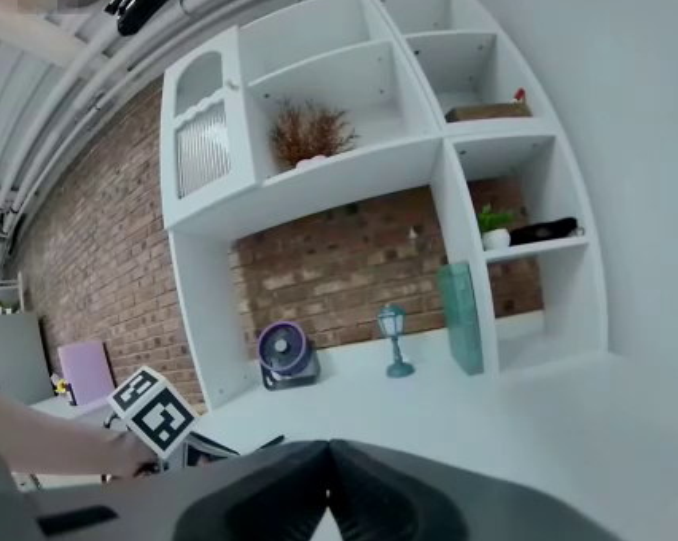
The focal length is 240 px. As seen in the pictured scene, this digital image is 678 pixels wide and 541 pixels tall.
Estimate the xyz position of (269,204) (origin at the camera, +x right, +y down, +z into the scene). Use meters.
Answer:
(-0.181, -0.178, 0.626)

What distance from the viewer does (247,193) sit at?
540 millimetres

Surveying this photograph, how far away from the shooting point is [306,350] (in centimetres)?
61.9

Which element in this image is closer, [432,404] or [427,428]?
[427,428]

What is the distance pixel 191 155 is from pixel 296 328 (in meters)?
0.565

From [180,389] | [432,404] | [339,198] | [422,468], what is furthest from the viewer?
[180,389]

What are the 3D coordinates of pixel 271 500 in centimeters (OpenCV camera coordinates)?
(-2.1, 7.0, 5.1)

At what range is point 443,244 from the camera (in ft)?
2.459

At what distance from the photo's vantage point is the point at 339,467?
0.078 meters

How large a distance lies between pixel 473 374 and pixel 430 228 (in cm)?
47.1

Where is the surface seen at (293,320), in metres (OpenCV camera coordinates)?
(-0.159, 0.173, 0.813)

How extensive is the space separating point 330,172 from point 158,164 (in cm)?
101.8

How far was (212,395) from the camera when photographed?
1.775ft

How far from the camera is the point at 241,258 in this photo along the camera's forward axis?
866 mm

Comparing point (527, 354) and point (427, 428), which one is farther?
point (527, 354)

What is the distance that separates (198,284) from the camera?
0.627 m

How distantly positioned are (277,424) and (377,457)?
43.8cm

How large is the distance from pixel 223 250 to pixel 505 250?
0.811 meters

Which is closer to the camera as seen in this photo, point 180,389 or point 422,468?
point 422,468

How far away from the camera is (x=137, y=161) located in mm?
1031

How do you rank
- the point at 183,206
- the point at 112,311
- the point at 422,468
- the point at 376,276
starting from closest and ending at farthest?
1. the point at 422,468
2. the point at 183,206
3. the point at 376,276
4. the point at 112,311

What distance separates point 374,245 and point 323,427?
56.8 cm

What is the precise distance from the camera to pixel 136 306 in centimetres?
95.9
